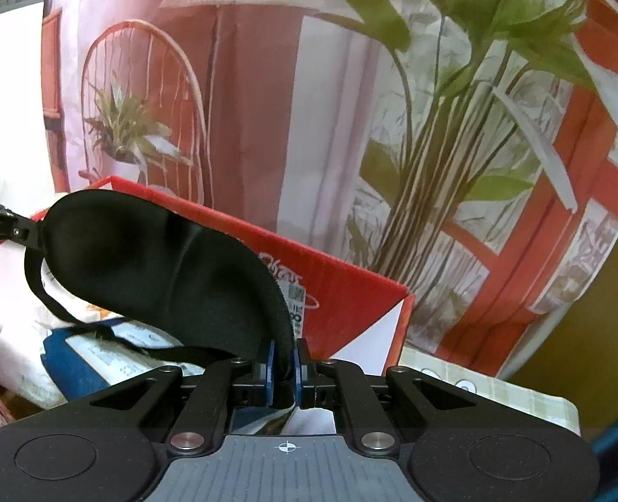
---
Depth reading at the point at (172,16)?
32.8 cm.
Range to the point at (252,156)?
40.9 cm.
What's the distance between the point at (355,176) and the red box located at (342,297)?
18.9 cm.
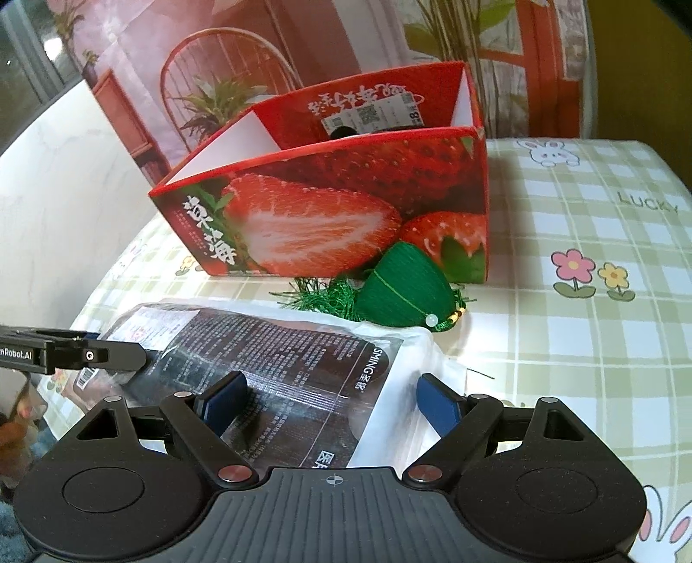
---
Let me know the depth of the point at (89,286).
102.7 cm.
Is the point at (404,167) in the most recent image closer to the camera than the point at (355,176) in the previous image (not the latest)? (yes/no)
Yes.
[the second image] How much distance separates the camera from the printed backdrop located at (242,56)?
46.8 cm.
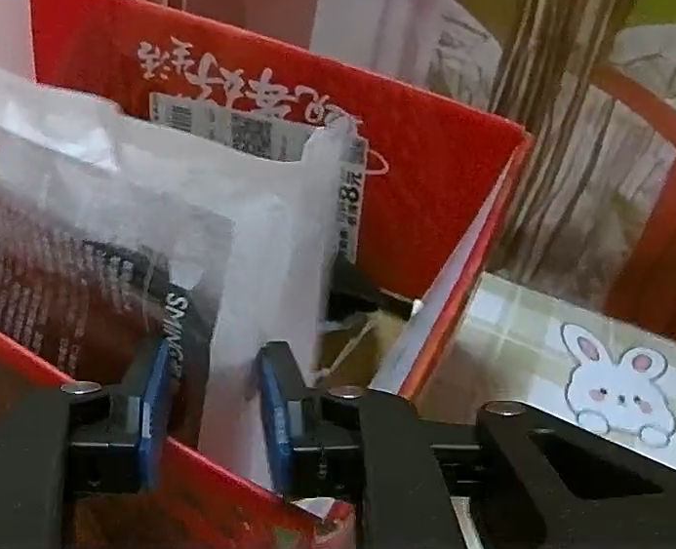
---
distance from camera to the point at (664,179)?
45.9 cm.
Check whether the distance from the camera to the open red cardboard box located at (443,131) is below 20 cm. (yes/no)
No.
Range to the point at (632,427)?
37.3 cm.
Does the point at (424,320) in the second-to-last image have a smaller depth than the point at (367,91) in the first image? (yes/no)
Yes.
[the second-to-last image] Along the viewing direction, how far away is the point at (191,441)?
6.5 cm.
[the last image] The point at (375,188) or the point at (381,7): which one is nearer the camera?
The point at (375,188).
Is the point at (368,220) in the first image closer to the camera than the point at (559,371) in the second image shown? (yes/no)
No.
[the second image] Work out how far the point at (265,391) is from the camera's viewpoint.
13.2 cm.
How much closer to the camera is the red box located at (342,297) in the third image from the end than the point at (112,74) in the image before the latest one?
34.4 cm.
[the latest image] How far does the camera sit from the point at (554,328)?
43.4 cm.
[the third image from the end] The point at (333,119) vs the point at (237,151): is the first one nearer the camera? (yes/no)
Yes.
